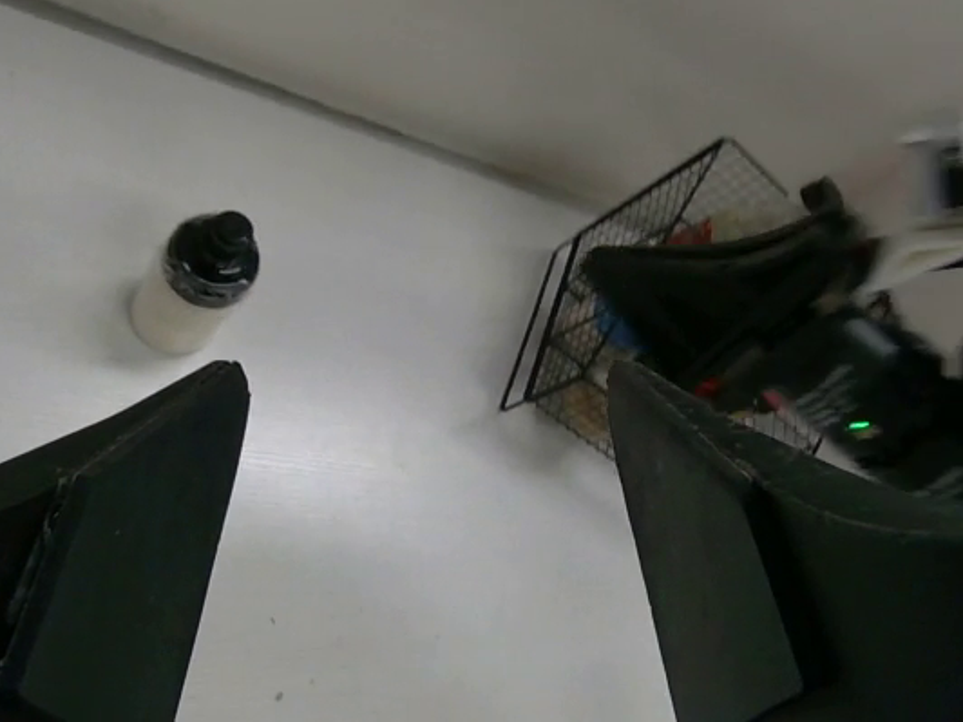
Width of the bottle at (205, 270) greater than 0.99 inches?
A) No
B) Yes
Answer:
B
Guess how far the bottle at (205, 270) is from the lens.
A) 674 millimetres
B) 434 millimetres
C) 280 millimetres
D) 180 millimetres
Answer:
B
